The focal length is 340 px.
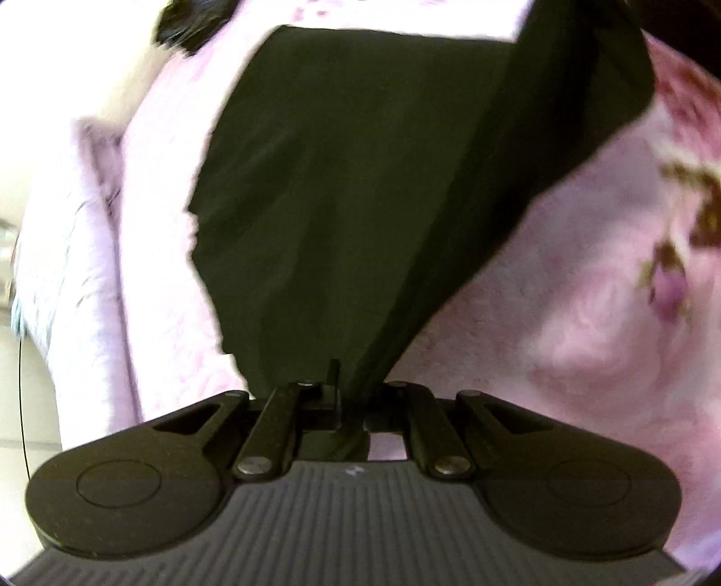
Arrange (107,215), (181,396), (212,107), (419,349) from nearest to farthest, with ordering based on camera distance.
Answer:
(419,349) < (181,396) < (212,107) < (107,215)

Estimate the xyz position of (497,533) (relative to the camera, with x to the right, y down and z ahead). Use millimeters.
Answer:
(23, 40, 43)

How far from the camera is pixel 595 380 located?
13.9 cm

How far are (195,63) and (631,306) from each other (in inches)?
39.24

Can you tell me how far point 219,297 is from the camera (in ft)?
0.992

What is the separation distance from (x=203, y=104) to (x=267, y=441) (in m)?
0.670

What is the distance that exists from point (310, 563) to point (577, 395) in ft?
0.525

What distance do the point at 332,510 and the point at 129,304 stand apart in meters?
0.655

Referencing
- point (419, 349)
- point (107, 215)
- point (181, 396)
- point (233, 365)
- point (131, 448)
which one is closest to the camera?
point (131, 448)

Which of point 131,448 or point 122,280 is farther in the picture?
point 122,280

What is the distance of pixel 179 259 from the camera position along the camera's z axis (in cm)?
43.1

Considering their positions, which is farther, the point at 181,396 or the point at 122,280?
the point at 122,280

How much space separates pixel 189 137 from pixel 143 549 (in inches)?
25.87

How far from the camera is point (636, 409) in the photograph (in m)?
0.121

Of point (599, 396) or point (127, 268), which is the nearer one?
point (599, 396)

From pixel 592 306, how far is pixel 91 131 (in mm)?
1505

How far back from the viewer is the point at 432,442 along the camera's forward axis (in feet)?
0.235

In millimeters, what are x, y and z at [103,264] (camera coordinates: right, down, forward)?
(-534, -70, 563)

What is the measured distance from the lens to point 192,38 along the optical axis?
0.648m

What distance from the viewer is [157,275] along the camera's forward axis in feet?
1.546

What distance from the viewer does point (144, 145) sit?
2.362ft

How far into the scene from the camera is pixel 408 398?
9.8cm

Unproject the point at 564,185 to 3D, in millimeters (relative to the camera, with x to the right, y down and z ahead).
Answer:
(119, -64, 160)
